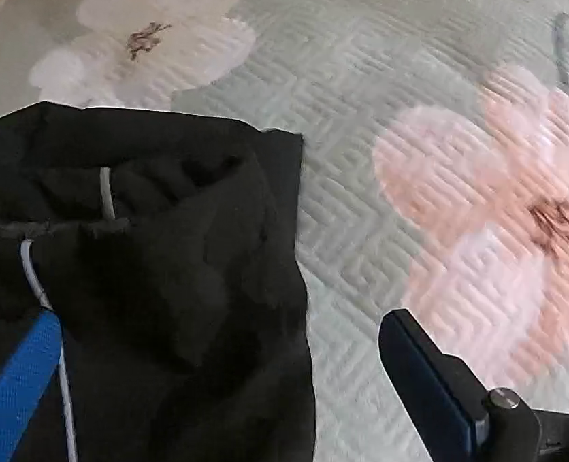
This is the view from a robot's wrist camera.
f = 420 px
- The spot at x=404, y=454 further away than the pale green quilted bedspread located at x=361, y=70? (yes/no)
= no
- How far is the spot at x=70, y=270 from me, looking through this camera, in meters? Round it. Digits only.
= 0.19
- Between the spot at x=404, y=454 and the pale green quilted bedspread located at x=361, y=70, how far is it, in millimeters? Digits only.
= 228
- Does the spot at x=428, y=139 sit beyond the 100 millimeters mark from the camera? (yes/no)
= yes
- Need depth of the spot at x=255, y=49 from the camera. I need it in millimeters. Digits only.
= 277
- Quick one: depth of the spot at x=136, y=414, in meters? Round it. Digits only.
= 0.18
